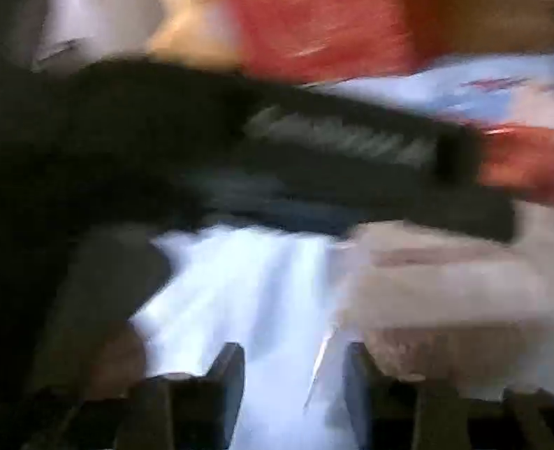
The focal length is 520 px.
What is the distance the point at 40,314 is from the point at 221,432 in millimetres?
57

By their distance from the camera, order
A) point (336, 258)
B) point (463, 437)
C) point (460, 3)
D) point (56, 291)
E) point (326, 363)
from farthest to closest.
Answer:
1. point (460, 3)
2. point (336, 258)
3. point (326, 363)
4. point (56, 291)
5. point (463, 437)

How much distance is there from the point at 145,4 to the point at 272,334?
0.738 meters

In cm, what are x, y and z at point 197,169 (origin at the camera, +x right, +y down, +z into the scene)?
(-1.5, -1.1, 9.8)

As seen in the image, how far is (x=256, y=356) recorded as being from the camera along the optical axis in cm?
21.3

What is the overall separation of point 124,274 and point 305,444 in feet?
0.284

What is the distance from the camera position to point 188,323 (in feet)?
0.813

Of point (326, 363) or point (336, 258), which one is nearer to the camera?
point (326, 363)

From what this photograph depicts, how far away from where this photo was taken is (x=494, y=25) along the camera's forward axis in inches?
19.39

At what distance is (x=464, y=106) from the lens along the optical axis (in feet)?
1.207

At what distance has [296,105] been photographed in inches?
3.85

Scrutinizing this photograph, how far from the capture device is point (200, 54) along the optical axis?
0.632 m

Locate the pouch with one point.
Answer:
(450, 287)

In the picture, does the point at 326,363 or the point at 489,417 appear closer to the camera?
the point at 489,417

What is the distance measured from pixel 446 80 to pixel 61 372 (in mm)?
411

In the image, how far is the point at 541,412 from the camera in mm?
77

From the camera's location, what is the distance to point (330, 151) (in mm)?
101

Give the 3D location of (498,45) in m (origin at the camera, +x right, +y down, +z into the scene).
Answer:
(0.235, -0.193, 0.496)
